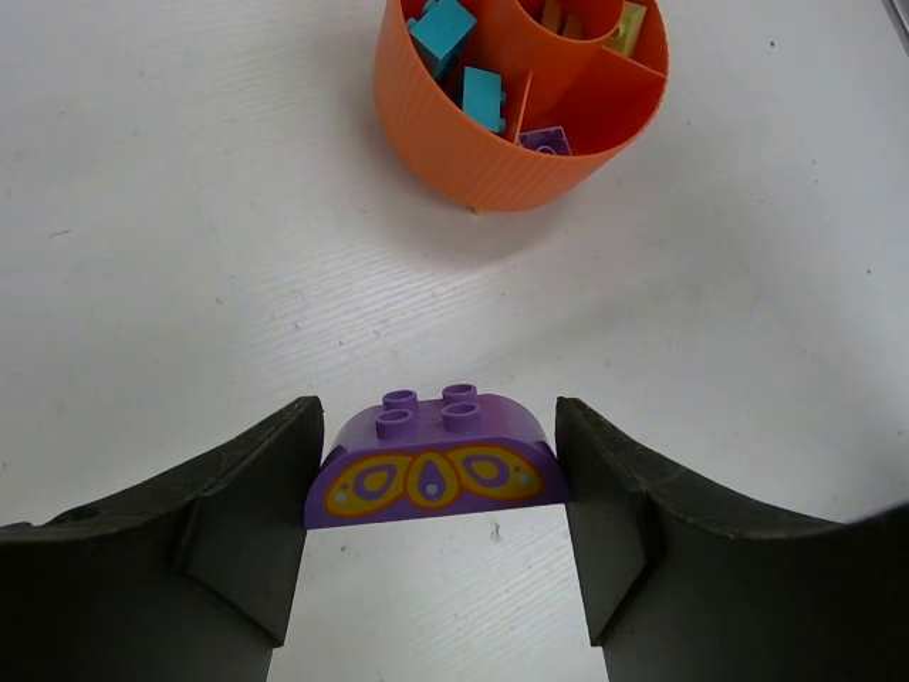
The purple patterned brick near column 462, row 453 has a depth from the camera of 12.0 cm.
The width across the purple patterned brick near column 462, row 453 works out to 4.9 cm.
